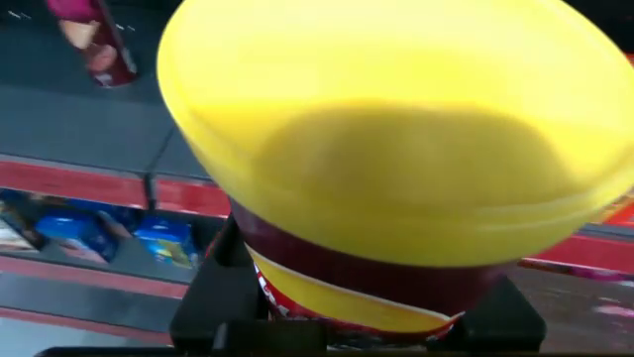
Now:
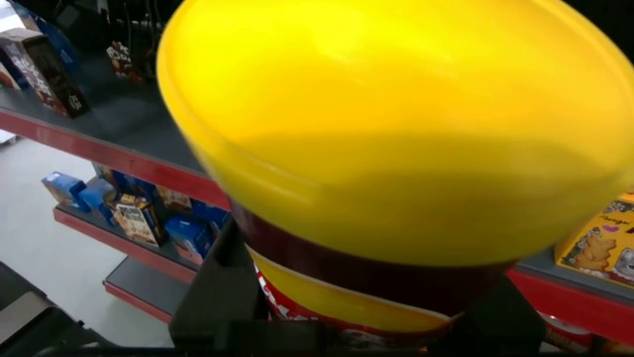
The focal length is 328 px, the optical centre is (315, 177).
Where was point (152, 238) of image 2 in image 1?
[24, 244]
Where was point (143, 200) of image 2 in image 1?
[1, 204]
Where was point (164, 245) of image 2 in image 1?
[45, 249]
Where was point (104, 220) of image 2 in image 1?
out of view
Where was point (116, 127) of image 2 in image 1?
out of view
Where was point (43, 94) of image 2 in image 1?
out of view
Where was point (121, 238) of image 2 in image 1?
out of view
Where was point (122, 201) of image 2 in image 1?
out of view
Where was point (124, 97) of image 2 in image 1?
out of view
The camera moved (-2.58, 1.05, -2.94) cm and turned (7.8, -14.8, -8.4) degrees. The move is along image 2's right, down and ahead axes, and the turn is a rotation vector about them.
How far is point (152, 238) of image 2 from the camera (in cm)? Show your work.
Match in image 1: (24, 244)
Lens distortion: small
Corrected for the turn = (24, 244) rotated by (-7.8, 14.8, 8.4) degrees = (136, 245)
Parallax in x = 136 - 152 = -16 px
Pixels from centre = 136 - 315 = -179 px
Depth = (focal length · move right - pixels from centre · move ahead) / parallax = (328 · (-2.58) - (-179) · (-2.94)) / (-16) = (-846.24 - 526.26) / (-16) = -1372.5 / (-16) = 85.8 cm
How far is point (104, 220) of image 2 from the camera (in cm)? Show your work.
Match in image 1: out of view, so can't triangulate
Estimated depth ≈ 92.9 cm
